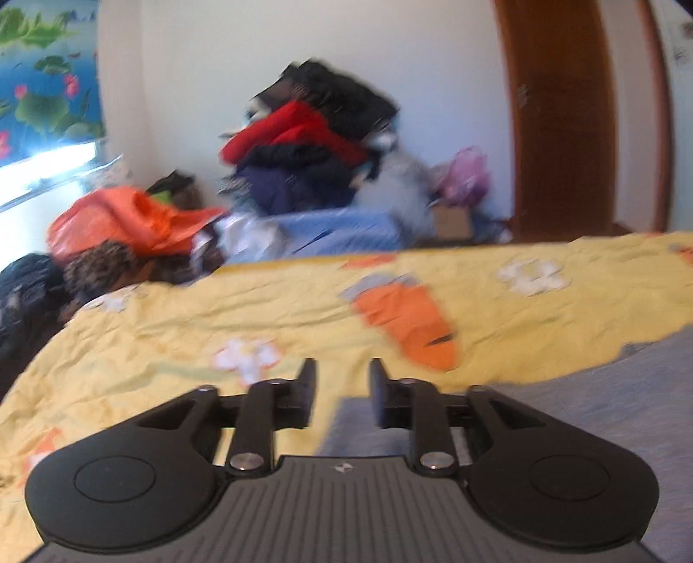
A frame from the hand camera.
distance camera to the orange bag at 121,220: 23.0in
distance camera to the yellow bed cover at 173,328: 13.3in
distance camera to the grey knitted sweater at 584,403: 7.3in
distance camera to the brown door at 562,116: 61.7in
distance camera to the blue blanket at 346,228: 25.2in
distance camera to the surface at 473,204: 68.4in
